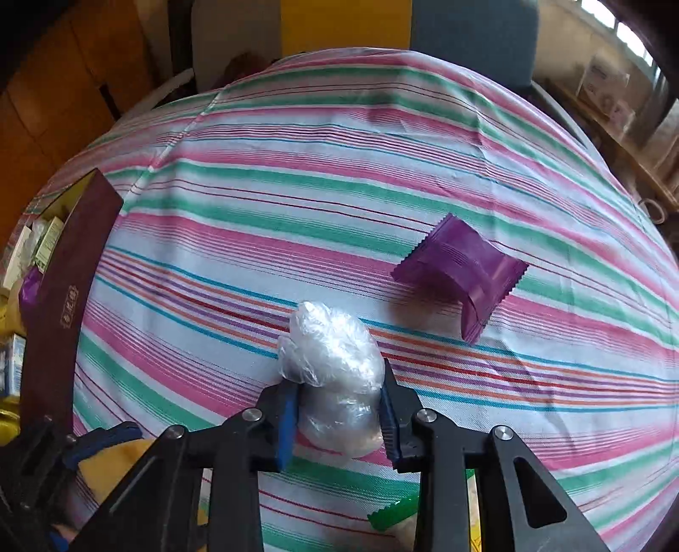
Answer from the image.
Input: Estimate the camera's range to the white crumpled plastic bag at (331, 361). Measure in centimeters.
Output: Approximately 8.5 centimeters
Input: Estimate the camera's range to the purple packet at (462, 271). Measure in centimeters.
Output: Approximately 12.2 centimeters
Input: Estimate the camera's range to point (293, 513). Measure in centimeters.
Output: Approximately 9.6 centimeters
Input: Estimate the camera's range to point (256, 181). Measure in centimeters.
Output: Approximately 18.6 centimeters
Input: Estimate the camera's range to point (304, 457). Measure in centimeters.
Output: Approximately 10.9 centimeters
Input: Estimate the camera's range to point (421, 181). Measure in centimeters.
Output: Approximately 18.1 centimeters
